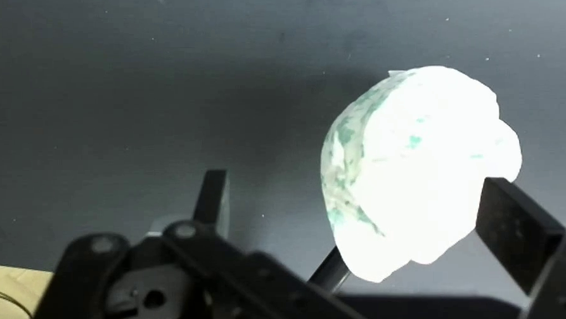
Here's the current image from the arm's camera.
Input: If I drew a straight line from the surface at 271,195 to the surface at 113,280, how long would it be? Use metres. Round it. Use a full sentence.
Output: The segment joining the surface at 271,195 and the surface at 113,280 has a length of 0.42 meters.
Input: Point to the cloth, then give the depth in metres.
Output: 426,167, 0.25 meters
